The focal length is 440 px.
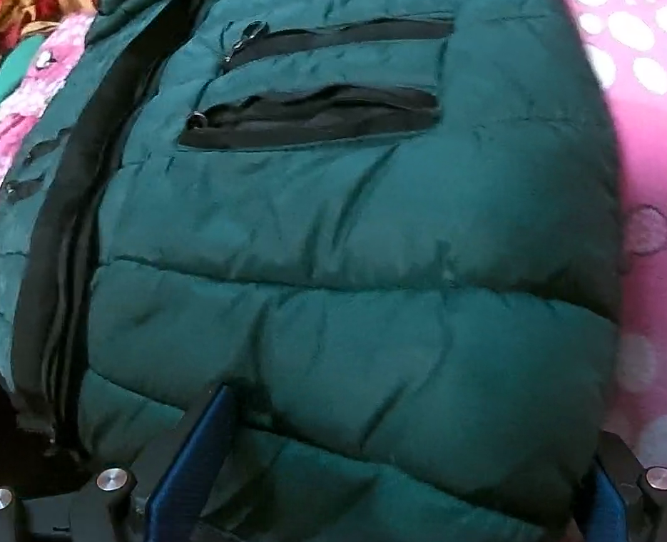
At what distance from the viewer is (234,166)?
0.144 meters

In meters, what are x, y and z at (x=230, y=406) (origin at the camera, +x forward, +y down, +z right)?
(0.108, 0.035, -0.027)

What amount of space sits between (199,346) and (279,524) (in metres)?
0.057

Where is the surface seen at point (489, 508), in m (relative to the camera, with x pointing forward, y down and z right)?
(0.073, 0.046, 0.029)

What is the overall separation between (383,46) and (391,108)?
0.034 metres

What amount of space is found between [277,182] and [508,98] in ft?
0.231

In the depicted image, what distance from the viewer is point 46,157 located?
0.275 m

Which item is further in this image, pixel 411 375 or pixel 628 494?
pixel 411 375

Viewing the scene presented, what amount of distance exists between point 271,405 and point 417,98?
9.4 cm

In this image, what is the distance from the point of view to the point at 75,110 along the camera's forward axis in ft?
0.939

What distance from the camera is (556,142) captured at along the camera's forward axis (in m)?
0.092

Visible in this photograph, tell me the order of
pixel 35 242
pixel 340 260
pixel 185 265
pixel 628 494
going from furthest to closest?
1. pixel 35 242
2. pixel 185 265
3. pixel 340 260
4. pixel 628 494

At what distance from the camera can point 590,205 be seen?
8.5 cm

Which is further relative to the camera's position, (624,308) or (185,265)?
(185,265)

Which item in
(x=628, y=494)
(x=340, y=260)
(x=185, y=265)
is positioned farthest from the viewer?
(x=185, y=265)

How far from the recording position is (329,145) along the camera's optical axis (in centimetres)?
12.7

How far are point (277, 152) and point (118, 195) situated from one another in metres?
0.094

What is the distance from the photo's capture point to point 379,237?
105 millimetres

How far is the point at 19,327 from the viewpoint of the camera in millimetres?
193

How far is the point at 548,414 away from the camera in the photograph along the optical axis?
0.240 ft

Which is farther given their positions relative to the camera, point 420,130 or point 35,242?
point 35,242

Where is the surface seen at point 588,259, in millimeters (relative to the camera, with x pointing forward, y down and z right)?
(80, -2, 53)

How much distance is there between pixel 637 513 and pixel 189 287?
0.440 ft
